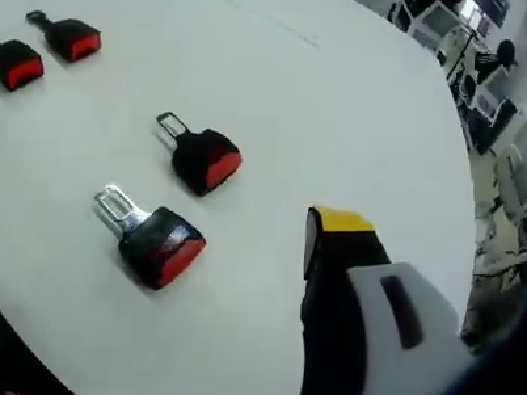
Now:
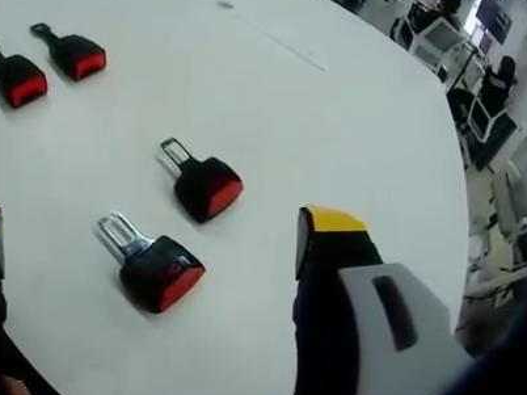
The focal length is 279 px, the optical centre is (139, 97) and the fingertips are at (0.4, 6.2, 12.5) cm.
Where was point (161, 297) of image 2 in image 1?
[161, 272]
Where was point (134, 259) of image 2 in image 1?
[132, 232]
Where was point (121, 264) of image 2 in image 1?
[119, 238]
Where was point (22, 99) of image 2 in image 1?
[18, 81]
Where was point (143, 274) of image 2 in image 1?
[142, 249]
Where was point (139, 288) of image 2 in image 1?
[138, 263]
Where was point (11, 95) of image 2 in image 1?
[7, 78]
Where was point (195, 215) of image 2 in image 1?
[194, 187]
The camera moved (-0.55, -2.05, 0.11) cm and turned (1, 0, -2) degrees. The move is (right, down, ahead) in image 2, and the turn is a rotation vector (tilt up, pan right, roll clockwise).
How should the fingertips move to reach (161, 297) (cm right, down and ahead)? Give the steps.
Same point in image 1: (161, 272)
Lens distortion: too large to triangulate
Depth ≈ 16.2 cm
Right of the camera ≈ 1.6 cm
Down from the camera ≈ 14.3 cm
From the fingertips = (right, down, depth) − fingertips = (1.6, 14.3, 16.2) − (0.4, 6.2, 12.5) = (1.2, 8.1, 3.7) cm
Between the fingers? no
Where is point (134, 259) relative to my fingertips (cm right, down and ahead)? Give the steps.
Same point in image 1: (132, 232)
Lens distortion: too large to triangulate
Depth ≈ 18.9 cm
Right of the camera ≈ -0.4 cm
Down from the camera ≈ 12.4 cm
From the fingertips = (right, down, depth) − fingertips = (-0.4, 12.4, 18.9) − (0.4, 6.2, 12.5) = (-0.8, 6.2, 6.4) cm
Between the fingers? no
